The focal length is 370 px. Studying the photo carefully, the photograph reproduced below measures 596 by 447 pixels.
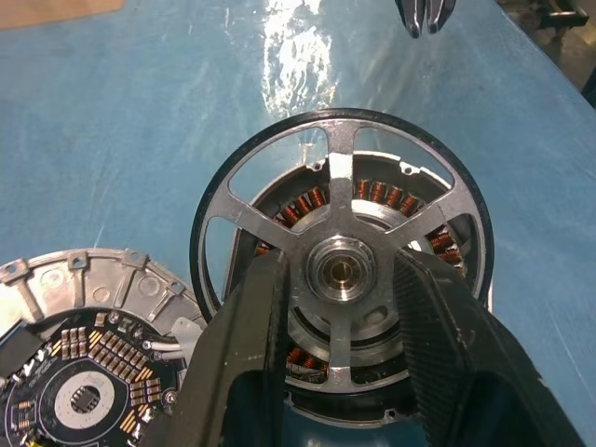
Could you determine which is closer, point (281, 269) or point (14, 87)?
point (281, 269)

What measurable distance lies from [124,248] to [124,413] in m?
0.099

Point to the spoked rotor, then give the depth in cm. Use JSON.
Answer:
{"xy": [344, 274], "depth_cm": 10.6}

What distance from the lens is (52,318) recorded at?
0.375 feet

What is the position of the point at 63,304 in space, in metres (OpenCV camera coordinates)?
(-0.078, 0.025, 0.116)

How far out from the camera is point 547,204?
17.4 centimetres

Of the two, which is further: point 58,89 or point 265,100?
point 58,89

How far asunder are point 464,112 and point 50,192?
0.254 metres

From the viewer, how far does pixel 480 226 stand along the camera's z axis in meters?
0.121

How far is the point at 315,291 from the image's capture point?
0.108 metres

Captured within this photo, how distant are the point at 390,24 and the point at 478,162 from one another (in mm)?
150

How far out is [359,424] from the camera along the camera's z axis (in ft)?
0.370

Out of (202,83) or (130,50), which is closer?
(202,83)

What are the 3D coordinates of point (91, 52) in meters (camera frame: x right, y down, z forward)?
(-0.189, -0.155, 0.316)

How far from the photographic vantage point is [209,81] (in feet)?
0.874

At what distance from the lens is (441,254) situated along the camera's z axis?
0.403 feet

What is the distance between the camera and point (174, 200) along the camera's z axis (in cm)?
20.3

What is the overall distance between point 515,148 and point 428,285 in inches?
6.09
